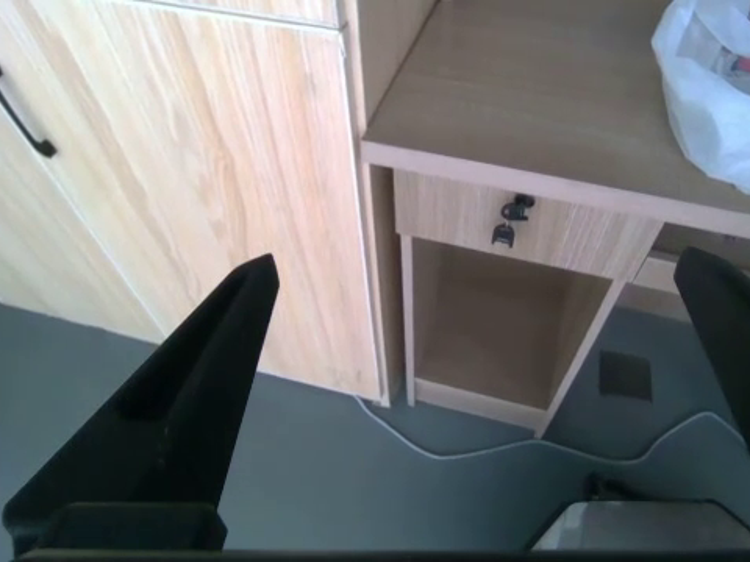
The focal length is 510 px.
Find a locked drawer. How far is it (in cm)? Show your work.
Pixel: (580, 239)
Edge pixels: (396, 202), (647, 252)
Span in pixels = √((647 - 396)² + (252 - 202)²) = 256 px
Physical span ≈ 29.3 cm
Distance = focal length · physical span / span in pixels = 510 · 29.3 / 256 = 58.4 cm
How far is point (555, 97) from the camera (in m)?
0.591
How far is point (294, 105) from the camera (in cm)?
51.8
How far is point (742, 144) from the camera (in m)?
0.476
